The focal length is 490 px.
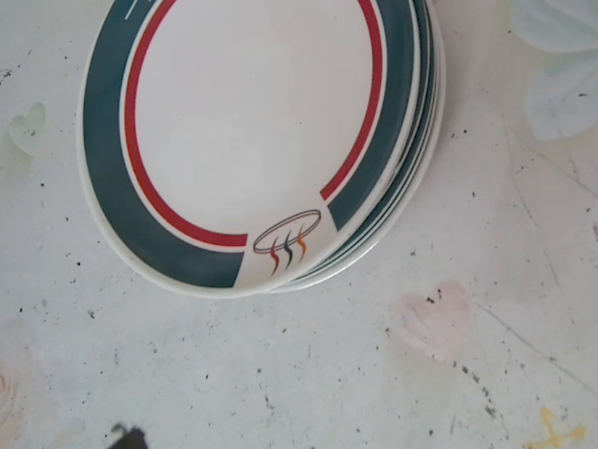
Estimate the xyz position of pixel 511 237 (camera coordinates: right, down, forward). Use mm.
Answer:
(94, 6, 203)

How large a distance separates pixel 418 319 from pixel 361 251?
0.133ft

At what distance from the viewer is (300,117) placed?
22.7cm

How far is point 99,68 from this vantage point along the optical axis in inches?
10.72

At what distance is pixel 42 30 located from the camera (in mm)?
367

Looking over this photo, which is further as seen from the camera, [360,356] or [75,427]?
[75,427]

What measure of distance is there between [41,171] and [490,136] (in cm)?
28.7

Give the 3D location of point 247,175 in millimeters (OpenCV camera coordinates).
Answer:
(-22, -22, 238)

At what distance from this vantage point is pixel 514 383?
198 mm

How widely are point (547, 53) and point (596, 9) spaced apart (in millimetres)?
28

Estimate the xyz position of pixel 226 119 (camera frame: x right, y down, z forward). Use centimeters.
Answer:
(-3.4, -4.9, 24.8)

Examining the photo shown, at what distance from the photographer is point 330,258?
20.5cm

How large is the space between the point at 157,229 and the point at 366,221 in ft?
0.34

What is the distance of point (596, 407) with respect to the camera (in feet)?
0.60

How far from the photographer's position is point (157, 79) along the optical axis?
267 mm

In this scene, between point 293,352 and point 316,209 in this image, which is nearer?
point 316,209

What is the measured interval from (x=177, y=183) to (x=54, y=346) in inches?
5.56

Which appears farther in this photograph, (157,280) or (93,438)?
(93,438)

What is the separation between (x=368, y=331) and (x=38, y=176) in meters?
0.24

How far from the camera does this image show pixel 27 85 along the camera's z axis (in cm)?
36.8

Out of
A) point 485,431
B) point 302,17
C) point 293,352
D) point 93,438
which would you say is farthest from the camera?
point 93,438

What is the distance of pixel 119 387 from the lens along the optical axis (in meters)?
0.30

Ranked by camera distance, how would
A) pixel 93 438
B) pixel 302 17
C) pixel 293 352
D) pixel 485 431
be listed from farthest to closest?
1. pixel 93 438
2. pixel 293 352
3. pixel 302 17
4. pixel 485 431
